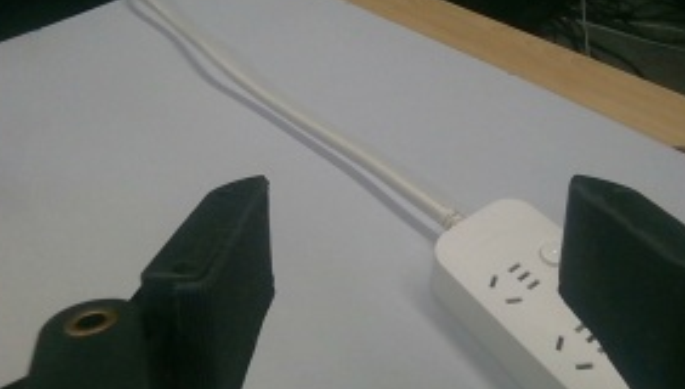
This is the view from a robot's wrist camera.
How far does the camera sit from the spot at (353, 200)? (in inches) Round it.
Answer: The camera is 14 in from the spot at (353, 200).
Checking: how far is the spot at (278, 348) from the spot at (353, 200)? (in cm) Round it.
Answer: They're about 11 cm apart.
